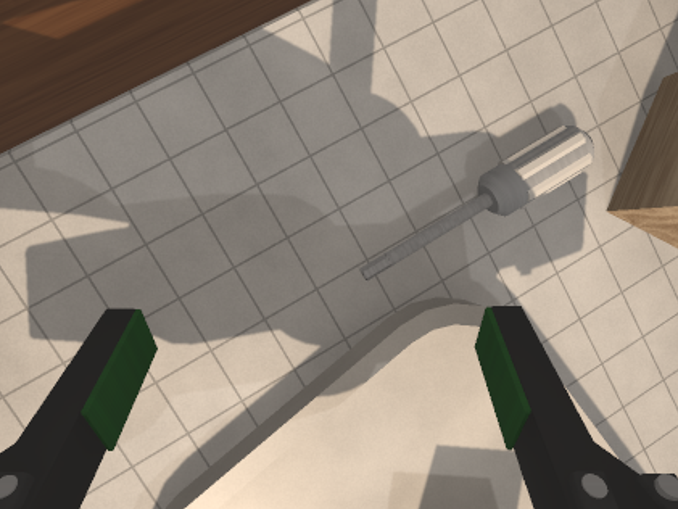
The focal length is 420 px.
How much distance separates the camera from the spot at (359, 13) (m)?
Approximately 0.149 m.
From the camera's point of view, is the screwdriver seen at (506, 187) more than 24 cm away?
no
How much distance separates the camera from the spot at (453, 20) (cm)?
Roughly 15.5 cm.
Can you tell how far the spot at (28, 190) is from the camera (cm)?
The camera is 13.6 cm from the spot at (28, 190).
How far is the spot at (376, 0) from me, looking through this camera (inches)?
I'd say 5.9 in.
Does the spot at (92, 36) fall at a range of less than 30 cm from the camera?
no
